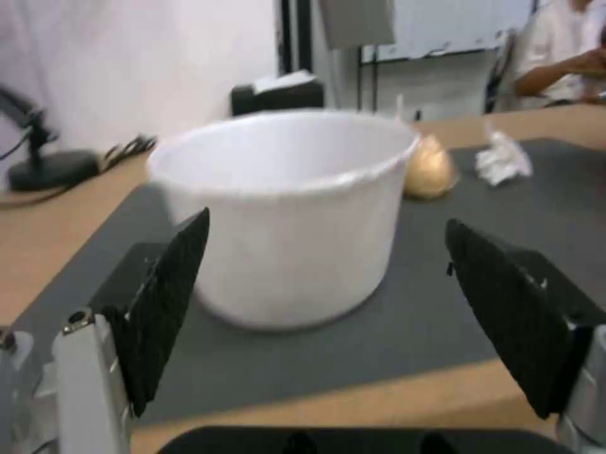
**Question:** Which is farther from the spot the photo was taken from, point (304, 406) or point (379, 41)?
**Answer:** Point (379, 41).

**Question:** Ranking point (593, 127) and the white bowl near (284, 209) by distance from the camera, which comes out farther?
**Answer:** Point (593, 127).

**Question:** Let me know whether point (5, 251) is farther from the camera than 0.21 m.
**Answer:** Yes.

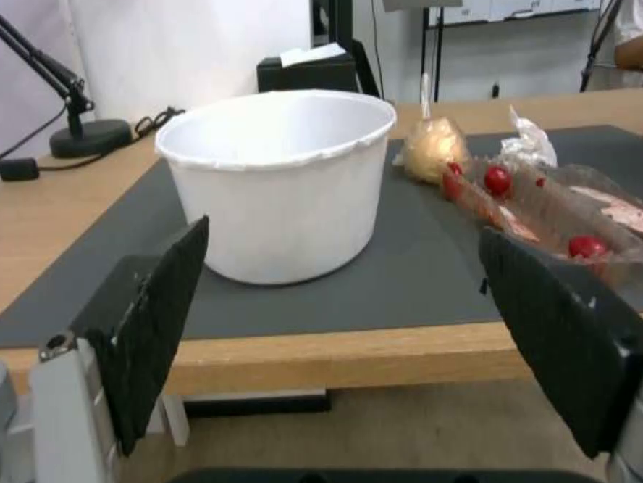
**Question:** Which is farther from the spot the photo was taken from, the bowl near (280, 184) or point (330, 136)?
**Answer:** Point (330, 136).

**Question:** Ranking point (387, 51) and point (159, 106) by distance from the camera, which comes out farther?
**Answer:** Point (387, 51).

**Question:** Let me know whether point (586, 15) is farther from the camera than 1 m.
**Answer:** Yes.

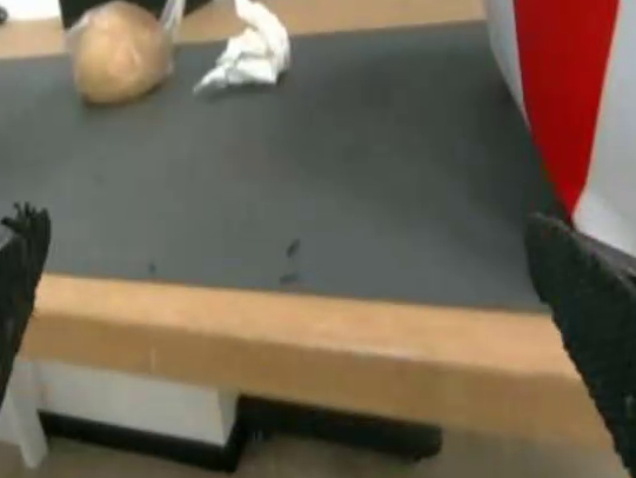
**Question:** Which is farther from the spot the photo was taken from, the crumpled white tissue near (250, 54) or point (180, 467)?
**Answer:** Point (180, 467).

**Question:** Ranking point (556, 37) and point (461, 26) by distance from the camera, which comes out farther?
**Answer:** Point (461, 26).

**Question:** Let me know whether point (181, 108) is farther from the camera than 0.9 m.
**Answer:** No.

